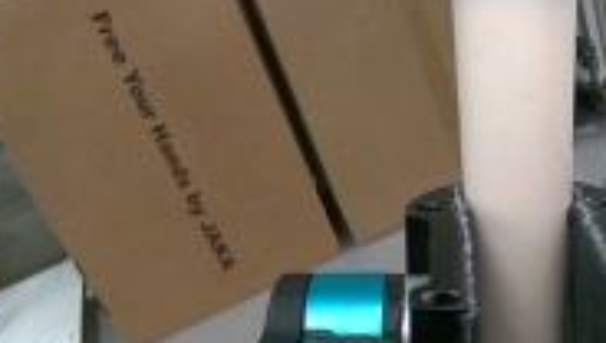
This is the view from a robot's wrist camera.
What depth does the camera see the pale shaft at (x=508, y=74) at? Around 0.3 feet
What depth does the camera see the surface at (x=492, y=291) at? Around 0.3 feet
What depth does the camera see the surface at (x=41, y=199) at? Around 6.0 feet
